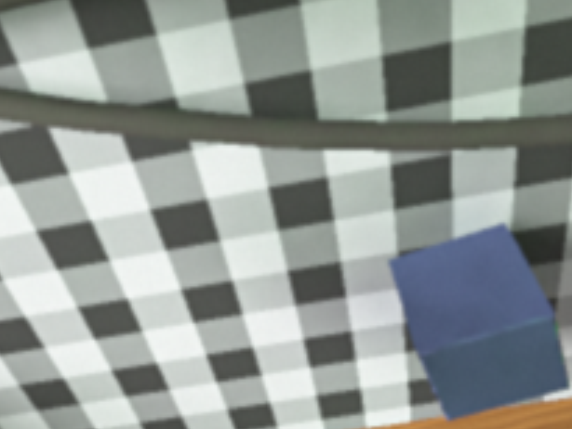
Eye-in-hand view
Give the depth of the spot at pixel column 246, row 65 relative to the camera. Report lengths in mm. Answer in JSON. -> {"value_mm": 108}
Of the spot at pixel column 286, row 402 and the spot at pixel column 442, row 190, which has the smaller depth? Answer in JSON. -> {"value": "spot at pixel column 442, row 190"}
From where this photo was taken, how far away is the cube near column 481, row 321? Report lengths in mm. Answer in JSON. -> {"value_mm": 123}
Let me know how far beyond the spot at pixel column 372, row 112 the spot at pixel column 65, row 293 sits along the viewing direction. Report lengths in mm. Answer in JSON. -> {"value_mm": 23}
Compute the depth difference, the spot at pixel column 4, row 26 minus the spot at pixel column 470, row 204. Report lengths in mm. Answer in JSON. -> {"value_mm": -35}
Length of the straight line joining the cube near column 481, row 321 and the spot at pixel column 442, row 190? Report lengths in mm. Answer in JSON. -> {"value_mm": 26}
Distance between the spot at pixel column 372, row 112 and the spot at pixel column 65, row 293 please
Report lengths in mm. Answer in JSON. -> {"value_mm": 76}
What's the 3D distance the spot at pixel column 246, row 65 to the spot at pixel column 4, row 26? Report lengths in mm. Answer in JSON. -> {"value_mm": 39}
